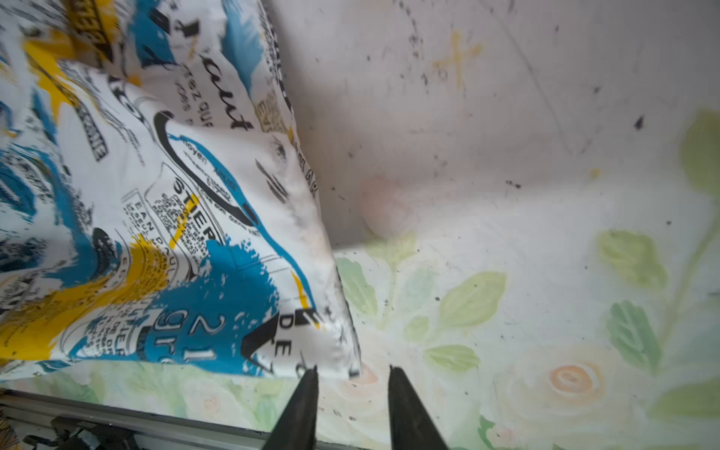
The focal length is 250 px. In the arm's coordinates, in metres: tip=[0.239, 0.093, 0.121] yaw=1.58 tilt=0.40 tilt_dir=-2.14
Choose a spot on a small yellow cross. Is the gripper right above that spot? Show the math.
Small yellow cross: at (458, 57)
Where the gripper would land: (396, 276)
Error right in the image ≈ 0.031 m
Error up in the image ≈ 0.130 m
Image right, in the arm's axes = (cos(yaw), sin(yaw)) = (cos(1.58), sin(1.58)) = (-0.009, 1.000)
Image up, in the arm's axes = (-sin(yaw), cos(yaw)) = (-1.000, -0.009)
Move = error right · image right + error up · image up = 0.031 · (-0.009, 1.000) + 0.130 · (-1.000, -0.009) = (-0.130, 0.030) m
New position = tip + move = (0.239, 0.093) + (-0.130, 0.030) = (0.109, 0.123) m
Length of the move = √((-0.130)² + 0.030²) = 0.133 m
Lined up (within 0.02 m)? 0.133 ≥ 0.02, so no
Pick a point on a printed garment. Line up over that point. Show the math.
Printed garment: at (166, 257)
Where the gripper would land: (396, 276)
Error right in the image ≈ -0.156 m
Error up in the image ≈ 0.015 m
Image right, in the arm's axes = (cos(yaw), sin(yaw)) = (cos(1.58), sin(1.58)) = (-0.009, 1.000)
Image up, in the arm's axes = (-sin(yaw), cos(yaw)) = (-1.000, -0.009)
Move = error right · image right + error up · image up = -0.156 · (-0.009, 1.000) + 0.015 · (-1.000, -0.009) = (-0.014, -0.156) m
New position = tip + move = (0.239, 0.093) + (-0.014, -0.156) = (0.225, -0.063) m
Length of the move = √((-0.014)² + (-0.156)²) = 0.157 m
Lined up already (within 0.02 m)? 0.157 ≥ 0.02, so no
